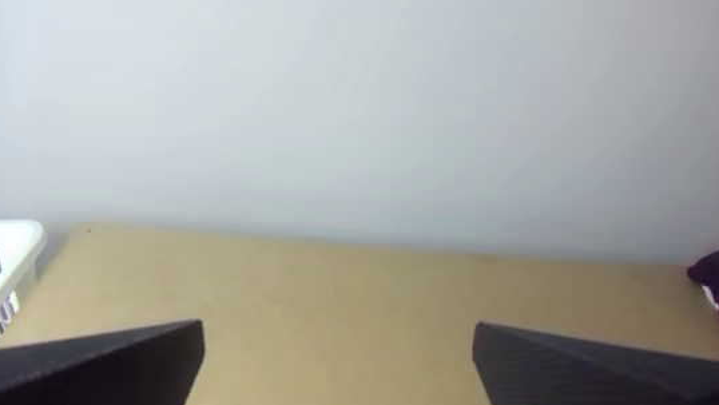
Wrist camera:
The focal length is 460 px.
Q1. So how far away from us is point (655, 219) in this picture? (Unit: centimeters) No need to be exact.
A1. about 86 cm

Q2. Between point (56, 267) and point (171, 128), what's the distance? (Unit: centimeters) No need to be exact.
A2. about 28 cm

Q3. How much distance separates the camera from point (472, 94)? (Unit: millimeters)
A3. about 700 mm

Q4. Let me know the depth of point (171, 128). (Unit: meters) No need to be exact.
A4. about 0.66 m

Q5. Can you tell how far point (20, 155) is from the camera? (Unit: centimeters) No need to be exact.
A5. about 64 cm

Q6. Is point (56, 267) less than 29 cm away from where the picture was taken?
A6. no

